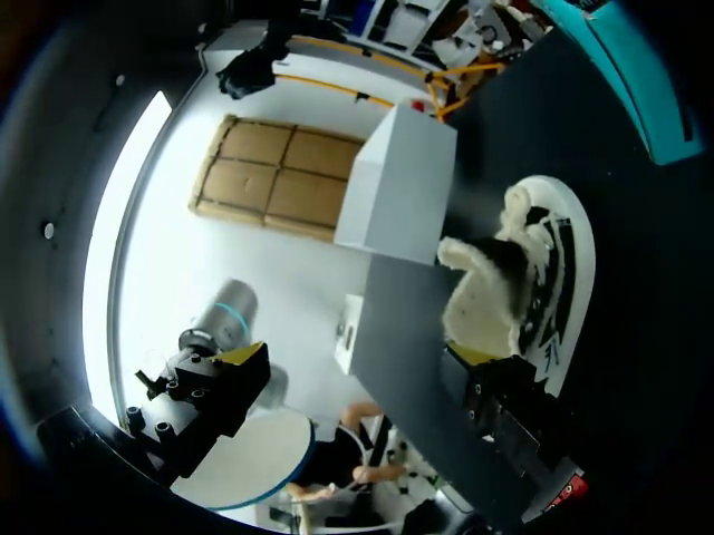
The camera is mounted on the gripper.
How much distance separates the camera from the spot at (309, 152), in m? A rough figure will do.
1.51 meters
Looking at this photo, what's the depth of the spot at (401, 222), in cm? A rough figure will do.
40 centimeters
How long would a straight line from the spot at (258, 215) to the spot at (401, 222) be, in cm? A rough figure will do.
127 centimeters
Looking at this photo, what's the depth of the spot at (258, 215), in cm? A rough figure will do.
142 centimeters
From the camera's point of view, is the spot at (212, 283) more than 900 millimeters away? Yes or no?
yes
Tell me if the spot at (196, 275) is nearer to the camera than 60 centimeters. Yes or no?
no
